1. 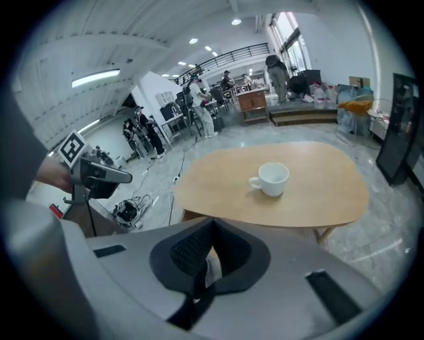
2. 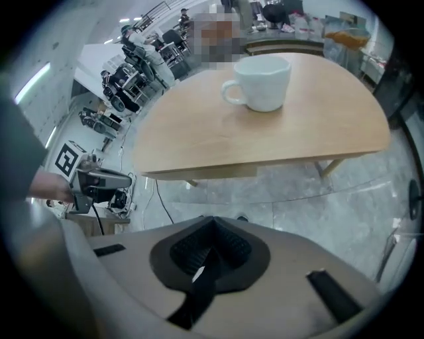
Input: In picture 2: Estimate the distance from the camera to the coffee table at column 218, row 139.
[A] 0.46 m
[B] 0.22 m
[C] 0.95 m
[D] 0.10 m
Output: [B]
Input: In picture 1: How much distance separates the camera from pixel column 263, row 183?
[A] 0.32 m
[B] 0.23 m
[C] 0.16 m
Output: [A]
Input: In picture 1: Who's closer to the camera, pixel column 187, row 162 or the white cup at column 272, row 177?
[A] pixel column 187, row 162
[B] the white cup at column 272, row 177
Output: [B]
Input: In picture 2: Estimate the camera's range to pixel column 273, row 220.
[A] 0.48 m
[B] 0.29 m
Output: [A]
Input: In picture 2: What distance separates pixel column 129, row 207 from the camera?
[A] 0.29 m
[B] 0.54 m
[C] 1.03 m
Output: [C]
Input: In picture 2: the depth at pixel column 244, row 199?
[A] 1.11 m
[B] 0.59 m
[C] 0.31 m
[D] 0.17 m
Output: [B]
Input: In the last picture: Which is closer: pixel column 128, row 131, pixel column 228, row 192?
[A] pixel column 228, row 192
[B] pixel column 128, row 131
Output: [A]
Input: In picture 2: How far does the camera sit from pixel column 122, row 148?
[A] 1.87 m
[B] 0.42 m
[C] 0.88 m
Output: [A]
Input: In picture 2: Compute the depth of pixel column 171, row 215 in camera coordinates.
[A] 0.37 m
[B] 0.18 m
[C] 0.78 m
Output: [C]
